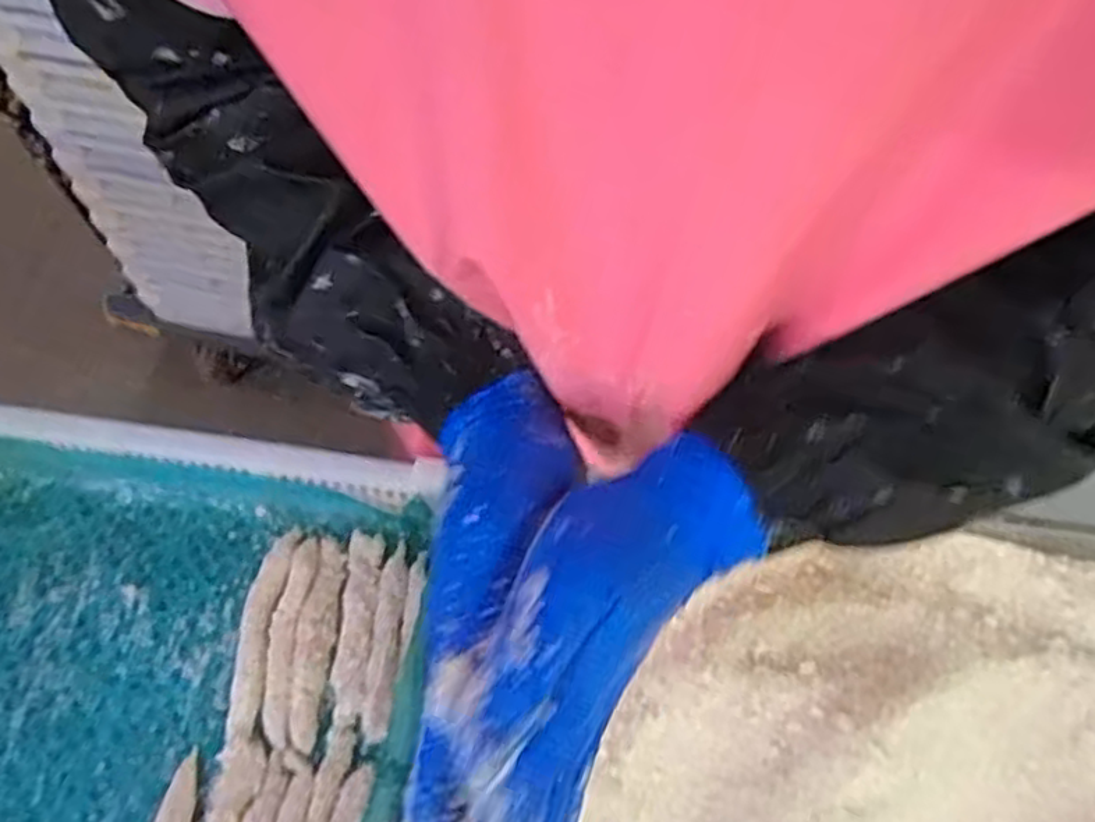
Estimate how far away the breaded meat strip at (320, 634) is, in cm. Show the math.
Endpoints: (334, 539), (293, 748)
True size ≈ 12.7 cm
Size in the image = √((334 - 293)² + (748 - 539)²) = 213 px
Focal length ≈ 850 px
Distance from the camera = focal length × true size / size in the image = 850 × 12.7 / 213 = 50.7 cm
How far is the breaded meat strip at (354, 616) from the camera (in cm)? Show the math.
Endpoints: (368, 535), (340, 726)
True size ≈ 11.7 cm
Size in the image = √((368 - 340)² + (726 - 535)²) = 193 px
Distance from the camera = focal length × true size / size in the image = 850 × 11.7 / 193 = 51.5 cm
